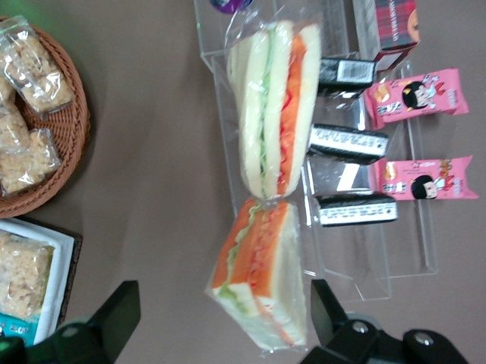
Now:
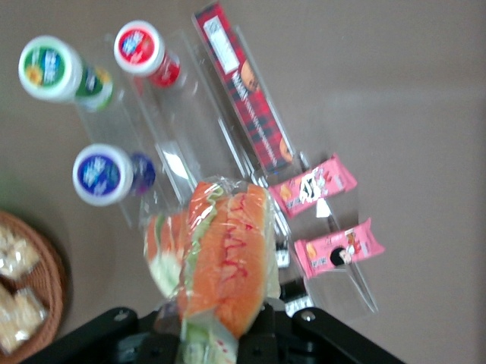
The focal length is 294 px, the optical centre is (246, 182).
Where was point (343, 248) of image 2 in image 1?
[431, 179]
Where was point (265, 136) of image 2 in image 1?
[394, 2]
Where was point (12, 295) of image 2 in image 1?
[28, 131]
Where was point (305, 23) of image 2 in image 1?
out of view
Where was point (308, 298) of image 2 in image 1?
[394, 205]
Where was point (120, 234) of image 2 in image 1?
[164, 104]
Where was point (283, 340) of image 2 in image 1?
on the gripper
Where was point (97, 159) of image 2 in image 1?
out of view
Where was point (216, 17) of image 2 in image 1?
out of view
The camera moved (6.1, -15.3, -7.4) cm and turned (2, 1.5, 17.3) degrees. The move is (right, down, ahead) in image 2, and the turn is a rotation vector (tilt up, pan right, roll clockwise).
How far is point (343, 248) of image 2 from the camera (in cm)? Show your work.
In image 1: (431, 179)
Lens distortion: small
Without the rotation = (431, 179) rotated by (-2, -1.5, -17.3) degrees = (412, 136)
Disparity in y = 136 - 248 = -112 px
Pixels from centre = 136 - 182 = -46 px
Depth = (focal length * move down - pixels from centre * move ahead) / disparity = (294 * (-15.3) - (-46) * (-7.4)) / (-112) = (-4498.2 - 340.4) / (-112) = -4838.6 / (-112) = 43.2 cm
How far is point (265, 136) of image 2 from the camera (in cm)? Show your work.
In image 1: (394, 2)
Lens distortion: small
Without the rotation = (394, 2) rotated by (-2, -1.5, -17.3) degrees = (325, -16)
Disparity in y = -16 - 136 = -152 px
Pixels from centre = -16 - 182 = -198 px
Depth = (focal length * move down - pixels from centre * move ahead) / disparity = (294 * (-15.3) - (-198) * (-7.4)) / (-152) = (-4498.2 - 1465.2) / (-152) = -5963.4 / (-152) = 39.2 cm
